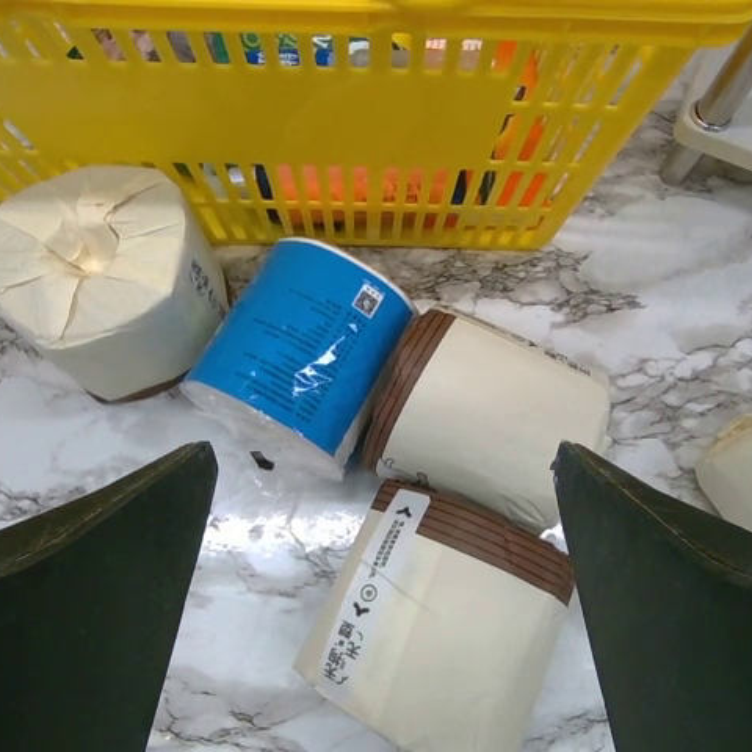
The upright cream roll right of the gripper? no
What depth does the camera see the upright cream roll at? about 322 millimetres
